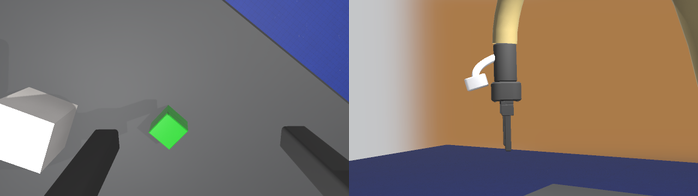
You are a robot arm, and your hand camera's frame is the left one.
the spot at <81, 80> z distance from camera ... 26.0 cm
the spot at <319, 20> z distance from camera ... 81.2 cm
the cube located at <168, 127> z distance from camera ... 24.3 cm
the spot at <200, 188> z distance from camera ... 29.2 cm
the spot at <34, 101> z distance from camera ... 24.0 cm
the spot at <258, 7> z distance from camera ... 80.5 cm
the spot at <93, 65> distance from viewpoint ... 25.5 cm
